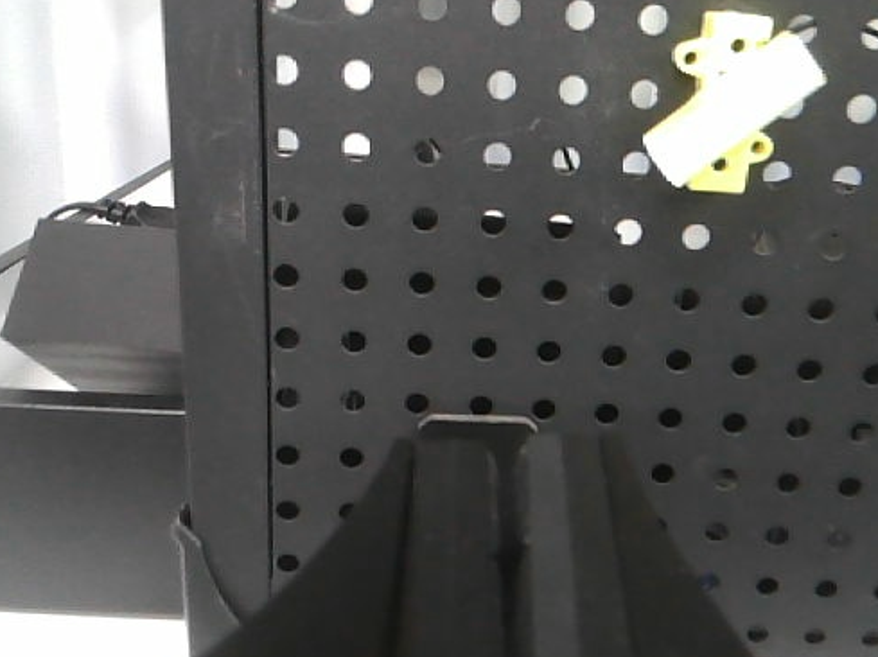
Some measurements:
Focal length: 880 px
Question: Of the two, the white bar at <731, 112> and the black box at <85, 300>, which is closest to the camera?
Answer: Of the two, the white bar at <731, 112> and the black box at <85, 300>, the one nearest the camera is the white bar.

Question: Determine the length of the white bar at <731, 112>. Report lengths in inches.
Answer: The longest visible dimension of the white bar at <731, 112> is 1.4 in.

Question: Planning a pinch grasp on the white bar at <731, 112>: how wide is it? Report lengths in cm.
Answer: Side to side, the width of the white bar at <731, 112> is about 1.4 cm.

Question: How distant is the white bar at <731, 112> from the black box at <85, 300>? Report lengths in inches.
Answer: The estimated distance from the white bar at <731, 112> to the black box at <85, 300> is 7.3 in.

